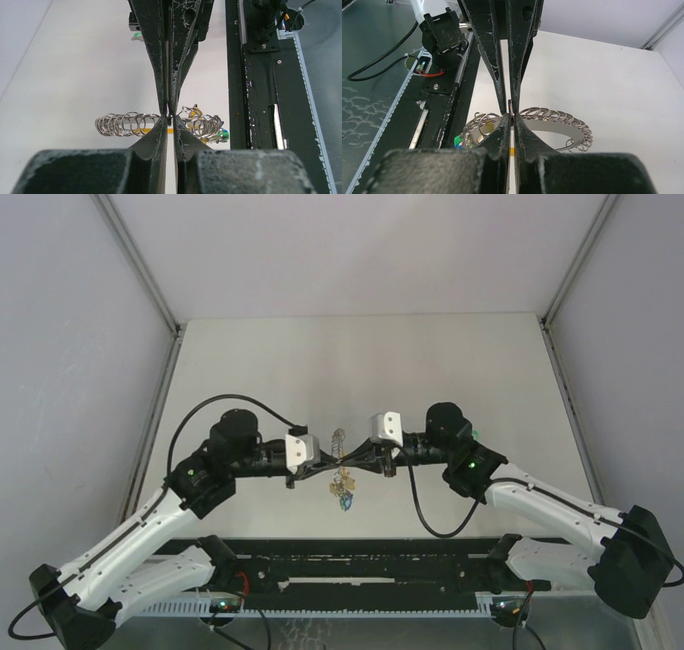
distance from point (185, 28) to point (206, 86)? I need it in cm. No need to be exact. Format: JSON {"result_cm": 31}
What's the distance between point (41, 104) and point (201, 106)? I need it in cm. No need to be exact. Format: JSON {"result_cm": 47}
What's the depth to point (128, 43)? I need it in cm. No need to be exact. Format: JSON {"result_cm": 54}
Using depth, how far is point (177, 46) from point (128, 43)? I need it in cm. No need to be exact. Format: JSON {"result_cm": 46}
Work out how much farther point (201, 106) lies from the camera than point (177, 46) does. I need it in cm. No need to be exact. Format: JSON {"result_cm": 28}
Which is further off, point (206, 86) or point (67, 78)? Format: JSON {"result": "point (67, 78)"}
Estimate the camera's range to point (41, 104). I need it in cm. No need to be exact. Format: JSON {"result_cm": 51}
